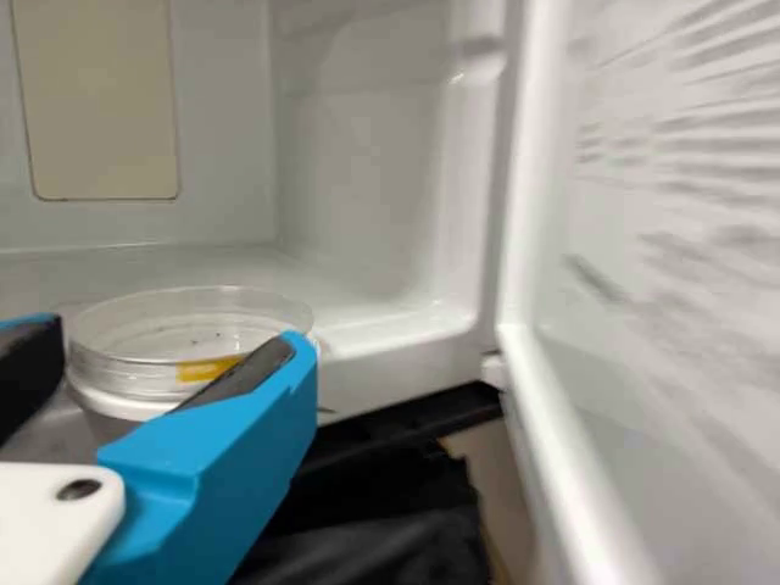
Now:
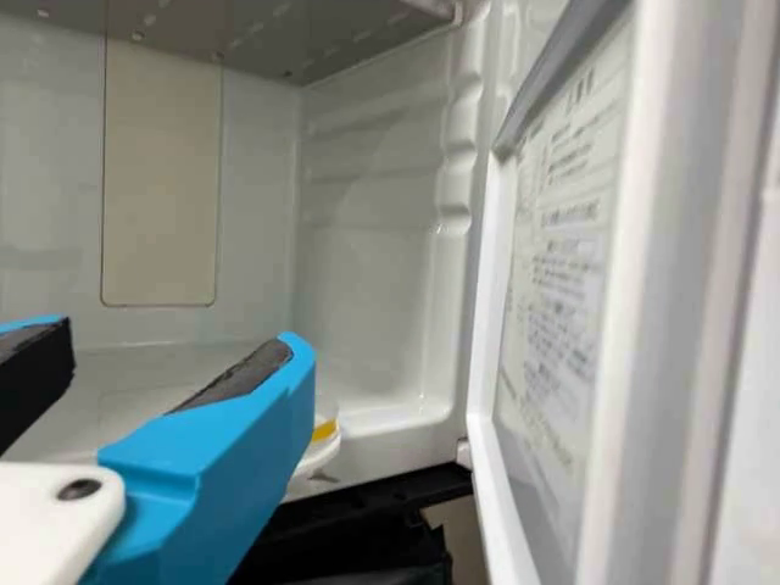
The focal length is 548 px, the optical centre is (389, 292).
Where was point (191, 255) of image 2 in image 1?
[144, 136]
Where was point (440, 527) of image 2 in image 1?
[463, 457]
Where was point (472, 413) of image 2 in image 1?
[509, 322]
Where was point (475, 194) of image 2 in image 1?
[512, 16]
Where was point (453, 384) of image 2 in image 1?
[479, 284]
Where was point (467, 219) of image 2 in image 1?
[499, 57]
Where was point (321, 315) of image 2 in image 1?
[309, 207]
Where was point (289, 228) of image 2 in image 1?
[265, 101]
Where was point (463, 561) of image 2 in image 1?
[492, 496]
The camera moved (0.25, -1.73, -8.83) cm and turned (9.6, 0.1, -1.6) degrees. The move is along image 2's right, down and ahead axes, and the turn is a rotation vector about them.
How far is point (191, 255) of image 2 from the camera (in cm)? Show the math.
Same point in image 1: (144, 136)
Lens distortion: small
With the camera's turn undone = (144, 136) rotated by (-9.6, -0.1, 1.6) degrees = (154, 225)
Parallax in x = 154 - 191 = -37 px
Pixels from centre = 154 - 389 = -235 px
Depth = (focal length * move right - pixels from centre * move ahead) / parallax = (548 * 0.25 - (-235) * (-8.83)) / (-37) = (137 - 2075.05) / (-37) = -1938.05 / (-37) = 52.4 cm
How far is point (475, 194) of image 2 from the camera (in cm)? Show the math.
Same point in image 1: (512, 16)
Lens distortion: small
With the camera's turn undone = (512, 16) rotated by (-9.6, -0.1, 1.6) degrees = (509, 126)
Parallax in y = 126 - 194 = -68 px
Pixels from centre = 126 - 292 = -166 px
Depth = (focal length * move down - pixels from centre * move ahead) / parallax = (548 * (-1.73) - (-166) * (-8.83)) / (-68) = (-948.04 - 1465.78) / (-68) = -2413.82 / (-68) = 35.5 cm
